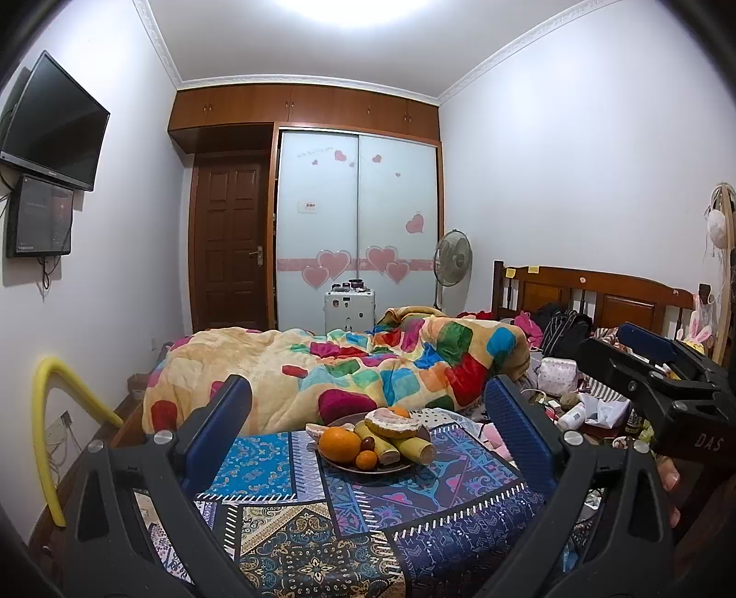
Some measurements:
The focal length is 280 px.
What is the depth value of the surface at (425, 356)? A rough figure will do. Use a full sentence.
The depth of the surface at (425, 356) is 102 cm.

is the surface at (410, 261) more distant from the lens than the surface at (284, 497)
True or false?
True

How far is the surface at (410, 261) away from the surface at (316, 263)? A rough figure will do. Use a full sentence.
The actual distance between the surface at (410, 261) and the surface at (316, 263) is close to 82 cm.

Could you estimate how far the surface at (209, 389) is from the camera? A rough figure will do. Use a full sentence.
In this image, the depth of the surface at (209, 389) is roughly 67 cm.

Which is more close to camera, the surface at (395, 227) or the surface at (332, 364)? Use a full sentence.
Between the surface at (395, 227) and the surface at (332, 364), the one more in the foreground is the surface at (332, 364).

